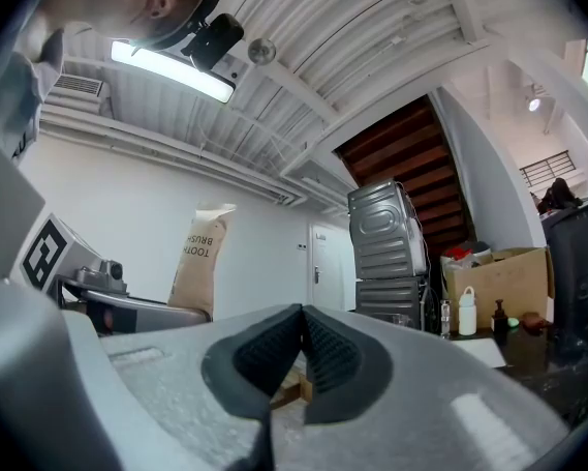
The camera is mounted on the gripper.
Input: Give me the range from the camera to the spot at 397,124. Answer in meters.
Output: 1.285 m
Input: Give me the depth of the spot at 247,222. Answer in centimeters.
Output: 240.2 cm
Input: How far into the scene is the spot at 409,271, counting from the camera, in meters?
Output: 0.952 m
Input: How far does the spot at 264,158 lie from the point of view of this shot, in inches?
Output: 87.7 in
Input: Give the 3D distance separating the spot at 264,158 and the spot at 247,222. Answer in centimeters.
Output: 101.9 cm
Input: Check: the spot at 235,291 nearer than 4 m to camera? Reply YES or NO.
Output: YES
